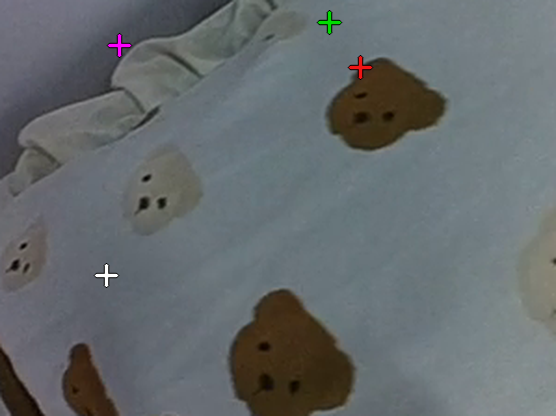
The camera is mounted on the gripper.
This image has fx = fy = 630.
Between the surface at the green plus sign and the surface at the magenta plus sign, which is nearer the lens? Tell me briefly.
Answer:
The surface at the green plus sign, I think.
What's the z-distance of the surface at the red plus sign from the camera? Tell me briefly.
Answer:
Somewhere near 20.7 cm.
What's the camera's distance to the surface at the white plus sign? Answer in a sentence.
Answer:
I'd estimate 21.9 cm.
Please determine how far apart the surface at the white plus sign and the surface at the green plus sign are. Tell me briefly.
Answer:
roughly 12.3 cm
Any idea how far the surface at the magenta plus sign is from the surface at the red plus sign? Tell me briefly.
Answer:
24.2 cm
